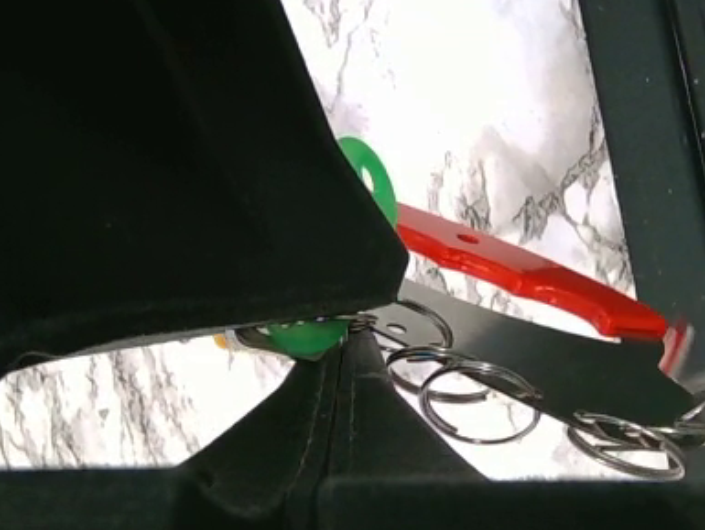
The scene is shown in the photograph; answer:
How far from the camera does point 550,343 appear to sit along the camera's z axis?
0.523 feet

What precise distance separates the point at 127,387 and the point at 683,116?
301 mm

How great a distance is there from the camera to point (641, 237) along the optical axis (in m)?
0.303

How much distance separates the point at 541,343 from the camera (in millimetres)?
159

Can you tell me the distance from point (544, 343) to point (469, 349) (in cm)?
1.7

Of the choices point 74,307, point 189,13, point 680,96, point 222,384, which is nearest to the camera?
point 74,307

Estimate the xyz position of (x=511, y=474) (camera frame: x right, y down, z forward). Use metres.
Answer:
(0.071, 0.093, 0.319)

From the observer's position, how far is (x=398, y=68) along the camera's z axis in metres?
0.334

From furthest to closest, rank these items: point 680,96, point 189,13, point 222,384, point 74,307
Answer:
point 222,384 → point 680,96 → point 189,13 → point 74,307

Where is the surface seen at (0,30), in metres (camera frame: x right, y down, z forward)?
(-0.033, -0.022, 0.068)

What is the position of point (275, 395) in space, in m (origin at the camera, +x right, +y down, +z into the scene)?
(-0.011, 0.019, 0.107)

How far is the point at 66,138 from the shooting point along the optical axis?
0.241ft

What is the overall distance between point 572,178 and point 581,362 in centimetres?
16.9

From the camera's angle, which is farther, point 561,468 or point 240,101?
point 561,468

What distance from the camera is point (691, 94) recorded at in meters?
0.297

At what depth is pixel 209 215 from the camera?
0.297 ft

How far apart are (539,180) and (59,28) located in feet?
0.874

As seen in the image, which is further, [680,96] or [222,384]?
[222,384]

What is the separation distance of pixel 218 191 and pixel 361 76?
0.857ft

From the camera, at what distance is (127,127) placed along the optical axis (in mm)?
81

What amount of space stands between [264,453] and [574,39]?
276 mm

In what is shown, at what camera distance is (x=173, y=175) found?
86mm
